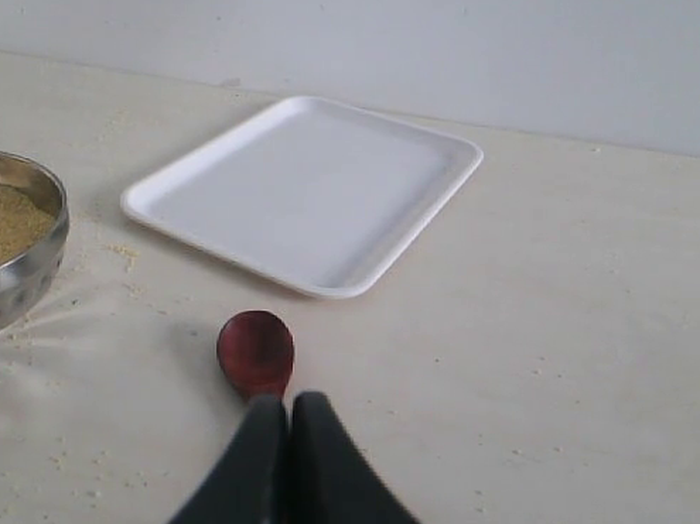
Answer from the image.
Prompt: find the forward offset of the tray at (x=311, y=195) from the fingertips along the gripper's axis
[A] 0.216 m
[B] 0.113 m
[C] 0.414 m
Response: C

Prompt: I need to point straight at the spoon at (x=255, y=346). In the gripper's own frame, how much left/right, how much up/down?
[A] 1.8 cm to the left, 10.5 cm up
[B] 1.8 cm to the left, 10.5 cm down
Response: B

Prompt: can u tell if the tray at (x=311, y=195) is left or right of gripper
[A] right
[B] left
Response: A

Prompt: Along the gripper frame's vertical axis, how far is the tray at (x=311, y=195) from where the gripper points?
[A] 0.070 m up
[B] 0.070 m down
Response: B

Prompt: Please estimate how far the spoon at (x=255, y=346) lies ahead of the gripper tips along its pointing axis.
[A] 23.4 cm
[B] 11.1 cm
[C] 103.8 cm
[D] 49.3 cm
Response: A

